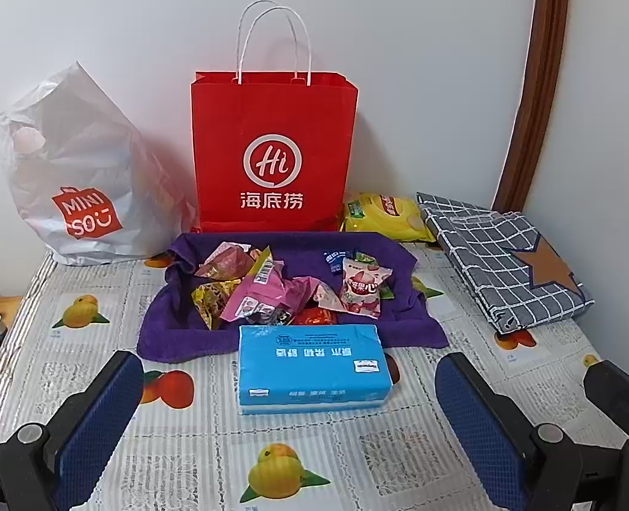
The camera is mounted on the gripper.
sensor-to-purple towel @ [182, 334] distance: 0.397 m.
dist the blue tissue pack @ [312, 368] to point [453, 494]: 0.203 m.
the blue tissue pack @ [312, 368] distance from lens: 0.356 m.
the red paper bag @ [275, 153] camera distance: 0.510 m.
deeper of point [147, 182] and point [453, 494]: Point [147, 182].
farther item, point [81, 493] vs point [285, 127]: Point [285, 127].
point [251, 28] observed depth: 0.500 m.
